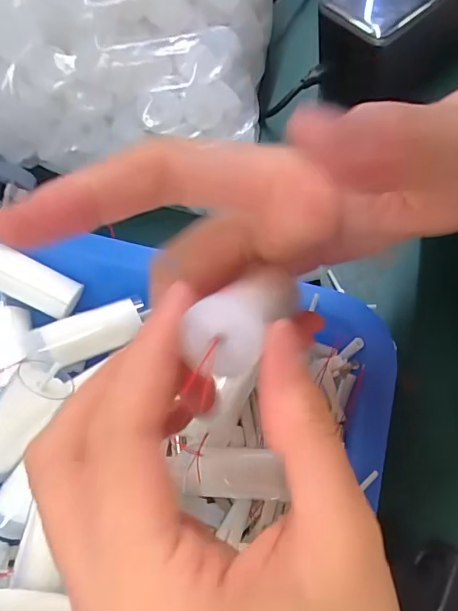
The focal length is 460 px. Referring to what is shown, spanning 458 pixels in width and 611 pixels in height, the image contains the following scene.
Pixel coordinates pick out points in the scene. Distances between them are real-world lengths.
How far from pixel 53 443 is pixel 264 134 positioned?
0.26 meters

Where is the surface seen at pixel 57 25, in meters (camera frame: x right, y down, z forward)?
(-0.073, -0.128, 0.256)

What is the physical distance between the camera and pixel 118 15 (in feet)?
0.86

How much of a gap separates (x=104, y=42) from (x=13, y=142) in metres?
0.07

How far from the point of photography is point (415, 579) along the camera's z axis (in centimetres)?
14.0

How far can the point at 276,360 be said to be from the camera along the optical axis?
0.376ft

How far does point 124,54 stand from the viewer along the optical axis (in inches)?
10.04

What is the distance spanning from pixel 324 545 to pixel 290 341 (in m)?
0.05

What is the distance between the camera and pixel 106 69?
0.848 ft

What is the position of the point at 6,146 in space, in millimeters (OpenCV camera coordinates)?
(-108, -78, 283)

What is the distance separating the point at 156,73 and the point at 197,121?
0.03m

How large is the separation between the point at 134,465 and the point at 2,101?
0.744 ft

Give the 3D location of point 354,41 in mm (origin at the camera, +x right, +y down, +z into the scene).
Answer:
(78, -149, 274)

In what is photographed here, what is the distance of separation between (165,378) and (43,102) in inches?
8.13

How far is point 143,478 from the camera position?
9.8 centimetres

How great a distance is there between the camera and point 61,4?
25.6 cm

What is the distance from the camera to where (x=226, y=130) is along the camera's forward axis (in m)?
0.27

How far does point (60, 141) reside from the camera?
27.6 centimetres
